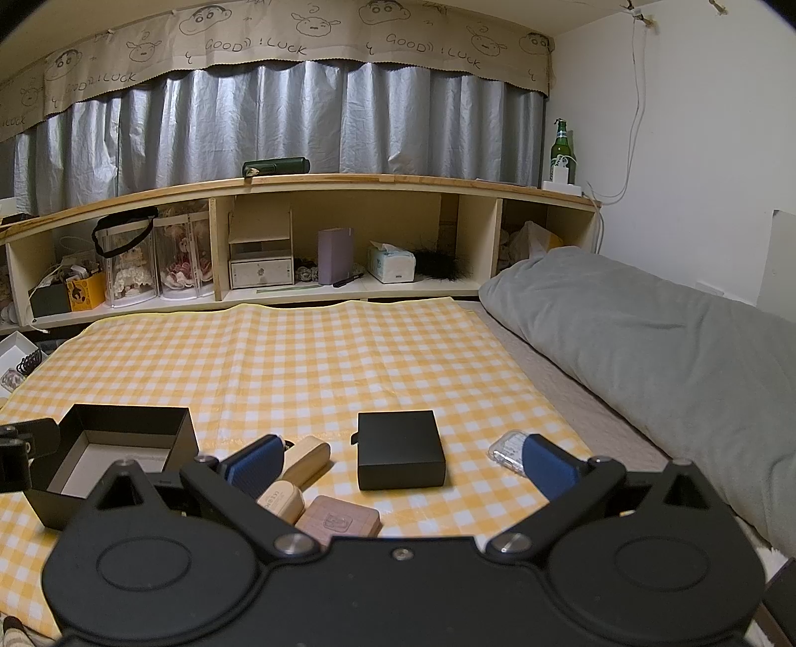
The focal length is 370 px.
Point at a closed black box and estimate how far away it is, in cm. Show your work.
Location: (401, 451)
Opposite edges: (357, 452), (442, 447)
Span in the image = sqrt((442 - 357)**2 + (452 - 447)**2) = 85 px
True span ~ 10.0 cm
Distance = focal length * true span / span in the image = 370 * 10.0 / 85 = 43.5 cm
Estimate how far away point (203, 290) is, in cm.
84.3
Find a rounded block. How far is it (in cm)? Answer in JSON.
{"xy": [309, 458], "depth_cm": 41.4}
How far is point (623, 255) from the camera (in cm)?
90.4
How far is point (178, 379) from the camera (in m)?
0.56
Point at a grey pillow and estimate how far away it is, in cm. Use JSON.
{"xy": [647, 344], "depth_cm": 54.8}
